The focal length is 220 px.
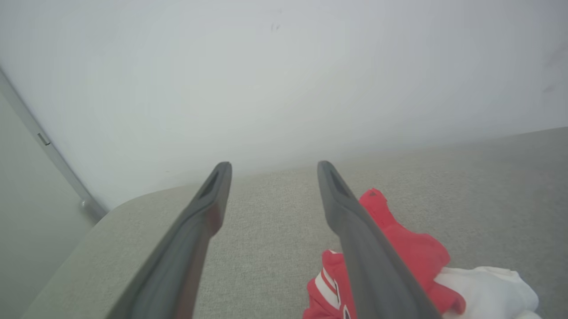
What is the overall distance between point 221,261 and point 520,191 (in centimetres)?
42.2

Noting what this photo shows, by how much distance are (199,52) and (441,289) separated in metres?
0.57

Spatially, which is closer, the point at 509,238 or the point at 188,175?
the point at 509,238

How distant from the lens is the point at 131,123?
56.9 cm

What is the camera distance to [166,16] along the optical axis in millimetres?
455

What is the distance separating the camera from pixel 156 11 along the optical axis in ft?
1.47

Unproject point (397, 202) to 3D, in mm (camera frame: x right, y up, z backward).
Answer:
(164, -71, -310)

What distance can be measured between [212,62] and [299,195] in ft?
1.22

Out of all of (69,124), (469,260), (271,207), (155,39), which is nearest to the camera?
(469,260)

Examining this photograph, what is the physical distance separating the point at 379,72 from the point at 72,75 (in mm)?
744

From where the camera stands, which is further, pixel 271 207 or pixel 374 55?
pixel 374 55

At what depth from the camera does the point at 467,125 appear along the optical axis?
613 mm

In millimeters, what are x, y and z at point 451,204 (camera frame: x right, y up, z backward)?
(229, -71, -290)

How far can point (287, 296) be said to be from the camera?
0.730ft

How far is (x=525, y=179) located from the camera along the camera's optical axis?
309 millimetres

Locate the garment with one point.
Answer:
(413,252)

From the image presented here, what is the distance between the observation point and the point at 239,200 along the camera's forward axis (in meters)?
0.37

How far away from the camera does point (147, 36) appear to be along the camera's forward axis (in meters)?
0.47
